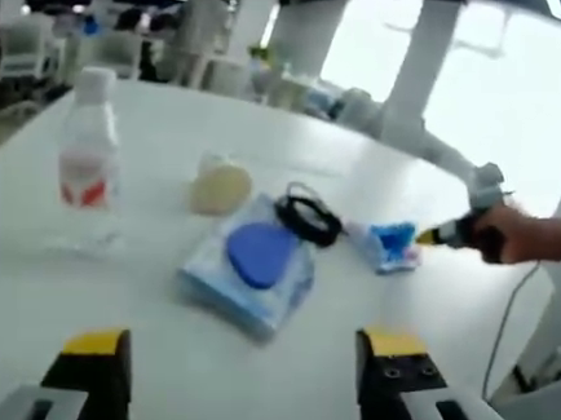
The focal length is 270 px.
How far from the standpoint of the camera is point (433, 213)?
0.751m

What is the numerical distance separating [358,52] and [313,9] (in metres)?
1.895

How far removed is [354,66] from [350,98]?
1574 mm

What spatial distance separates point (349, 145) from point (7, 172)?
1047 millimetres

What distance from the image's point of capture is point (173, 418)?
138mm

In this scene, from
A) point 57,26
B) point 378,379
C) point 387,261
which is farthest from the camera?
point 57,26

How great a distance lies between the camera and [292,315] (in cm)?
26.0

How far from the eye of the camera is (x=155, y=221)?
0.974 feet

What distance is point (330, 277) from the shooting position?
333mm

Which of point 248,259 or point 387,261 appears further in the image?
point 387,261

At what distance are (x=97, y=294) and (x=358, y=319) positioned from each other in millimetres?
272

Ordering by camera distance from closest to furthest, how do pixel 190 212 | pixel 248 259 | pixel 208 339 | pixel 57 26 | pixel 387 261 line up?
pixel 208 339, pixel 248 259, pixel 190 212, pixel 387 261, pixel 57 26

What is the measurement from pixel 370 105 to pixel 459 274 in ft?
7.603

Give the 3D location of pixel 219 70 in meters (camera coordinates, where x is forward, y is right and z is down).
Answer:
(2.628, -0.610, -1.509)

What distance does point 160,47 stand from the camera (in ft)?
8.248

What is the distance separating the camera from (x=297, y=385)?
19.7 centimetres

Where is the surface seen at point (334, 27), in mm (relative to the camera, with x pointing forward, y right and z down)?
(3925, 1044, -3116)

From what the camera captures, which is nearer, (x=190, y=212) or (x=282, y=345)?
(x=282, y=345)

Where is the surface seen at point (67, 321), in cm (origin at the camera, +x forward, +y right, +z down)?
(15.6, -16.6, 8.9)

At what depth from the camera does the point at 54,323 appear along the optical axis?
0.484ft

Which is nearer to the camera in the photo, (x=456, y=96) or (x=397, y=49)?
(x=456, y=96)

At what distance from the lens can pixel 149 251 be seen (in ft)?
0.839

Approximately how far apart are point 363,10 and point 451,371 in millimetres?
4588
